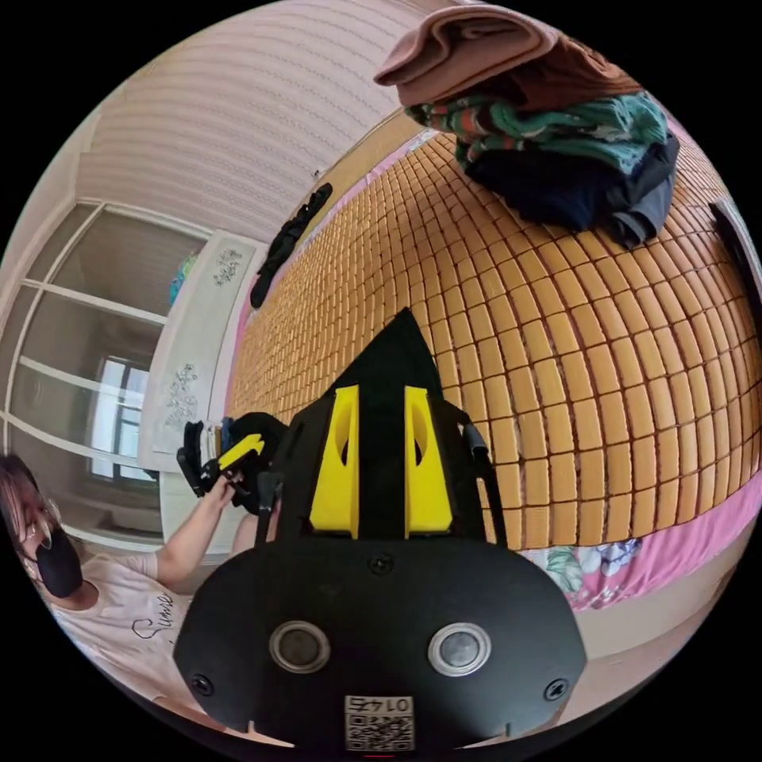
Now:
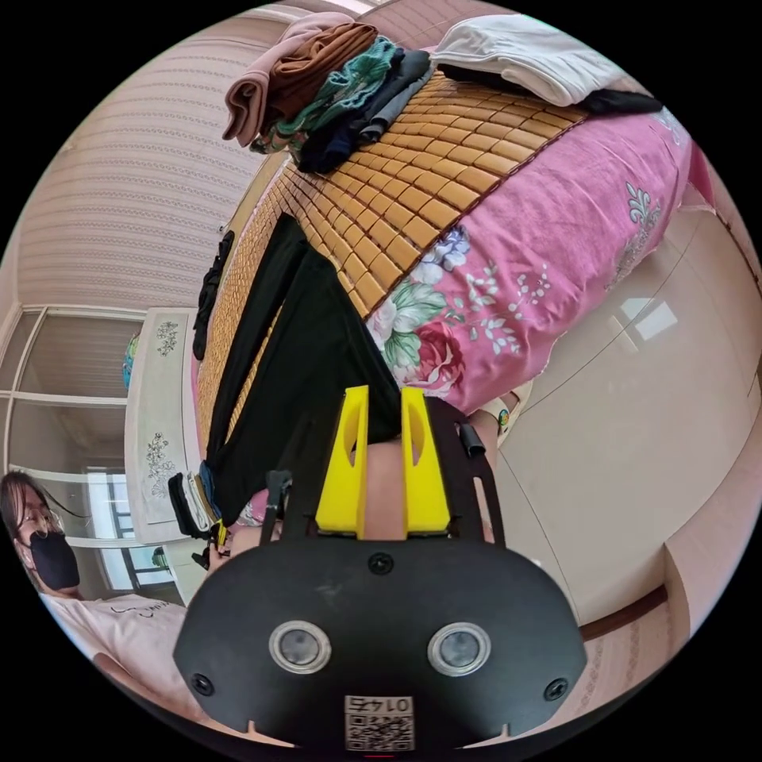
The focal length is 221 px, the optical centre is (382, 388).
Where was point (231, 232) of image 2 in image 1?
[328, 186]
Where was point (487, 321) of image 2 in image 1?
[587, 609]
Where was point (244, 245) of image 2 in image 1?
[344, 217]
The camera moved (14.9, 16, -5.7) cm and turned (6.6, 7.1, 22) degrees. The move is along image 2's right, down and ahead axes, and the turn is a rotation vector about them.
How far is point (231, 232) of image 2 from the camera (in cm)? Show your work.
Match in image 1: (328, 186)
Lens distortion: too large to triangulate
Estimated depth ≈ 79.3 cm
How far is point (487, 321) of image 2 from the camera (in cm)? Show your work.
Match in image 1: (587, 609)
Lens distortion: too large to triangulate
Estimated depth ≈ 13.5 cm
